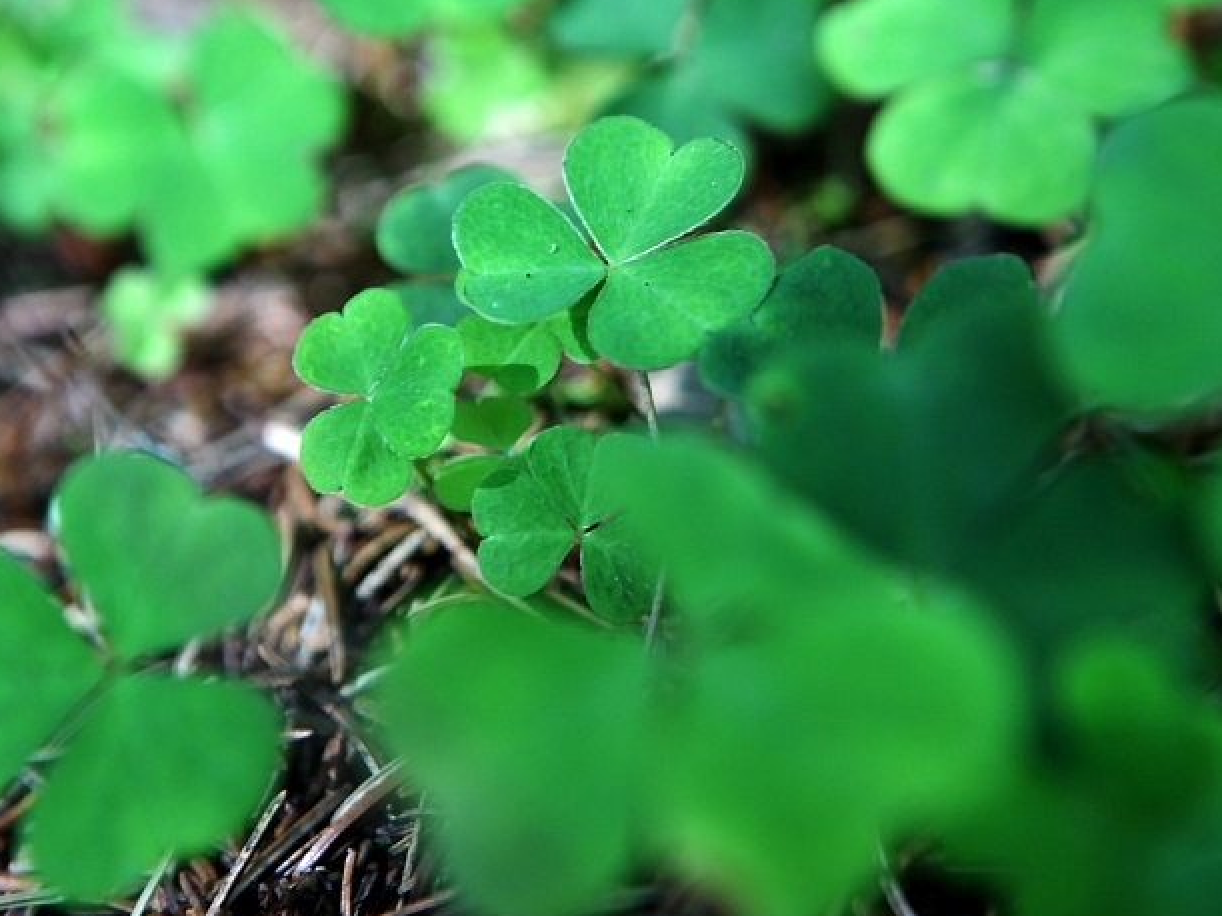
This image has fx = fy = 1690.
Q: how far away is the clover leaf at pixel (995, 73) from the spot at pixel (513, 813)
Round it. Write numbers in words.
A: fourteen centimetres
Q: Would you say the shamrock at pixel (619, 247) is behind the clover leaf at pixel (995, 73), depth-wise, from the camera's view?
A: no
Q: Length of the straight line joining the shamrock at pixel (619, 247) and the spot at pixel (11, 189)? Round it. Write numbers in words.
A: fourteen centimetres
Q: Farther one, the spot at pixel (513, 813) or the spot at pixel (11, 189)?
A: the spot at pixel (11, 189)
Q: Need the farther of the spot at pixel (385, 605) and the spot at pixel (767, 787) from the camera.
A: the spot at pixel (385, 605)
